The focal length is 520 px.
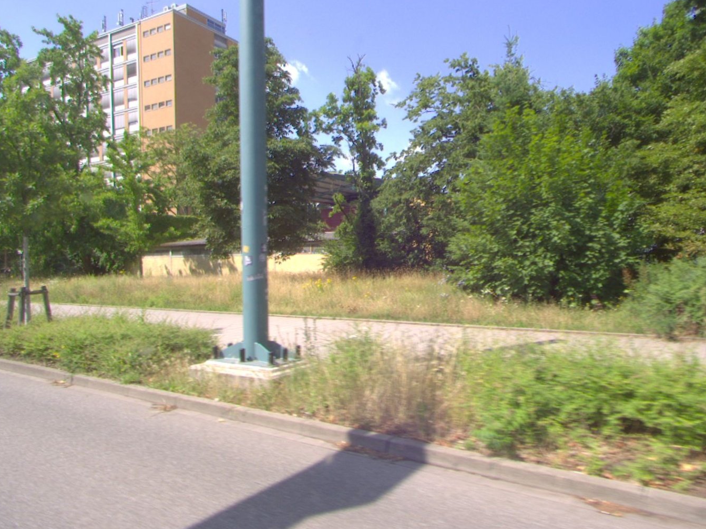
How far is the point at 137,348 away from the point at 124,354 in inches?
6.7

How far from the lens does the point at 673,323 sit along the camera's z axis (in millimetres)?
8047

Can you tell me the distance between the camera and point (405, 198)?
23.4 metres

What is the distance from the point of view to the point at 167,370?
725 centimetres

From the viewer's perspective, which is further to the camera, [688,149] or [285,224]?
[285,224]

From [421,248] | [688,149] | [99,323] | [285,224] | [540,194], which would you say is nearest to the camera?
[99,323]

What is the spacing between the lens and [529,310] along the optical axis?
11393mm

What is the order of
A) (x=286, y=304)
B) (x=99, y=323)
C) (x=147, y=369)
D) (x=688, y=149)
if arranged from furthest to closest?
(x=688, y=149) → (x=286, y=304) → (x=99, y=323) → (x=147, y=369)

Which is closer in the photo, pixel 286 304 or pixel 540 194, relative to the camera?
pixel 540 194

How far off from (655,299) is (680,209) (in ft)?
28.7

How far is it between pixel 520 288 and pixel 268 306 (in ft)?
25.4

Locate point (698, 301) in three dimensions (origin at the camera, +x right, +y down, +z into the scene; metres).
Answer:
(6.03, 0.61, 8.44)

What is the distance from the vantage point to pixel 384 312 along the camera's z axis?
12878 mm

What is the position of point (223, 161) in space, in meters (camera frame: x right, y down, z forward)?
(-5.17, -4.02, 21.69)

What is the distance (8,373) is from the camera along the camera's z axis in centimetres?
855

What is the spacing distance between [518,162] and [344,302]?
678 centimetres

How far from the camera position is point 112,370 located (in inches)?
290

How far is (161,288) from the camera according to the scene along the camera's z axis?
20669 millimetres

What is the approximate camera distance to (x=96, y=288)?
2244cm

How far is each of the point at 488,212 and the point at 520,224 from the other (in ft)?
3.49

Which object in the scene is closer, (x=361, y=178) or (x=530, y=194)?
(x=530, y=194)

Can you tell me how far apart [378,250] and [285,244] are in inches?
291

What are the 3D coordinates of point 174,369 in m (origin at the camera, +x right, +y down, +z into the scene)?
(-2.32, 1.33, 7.03)
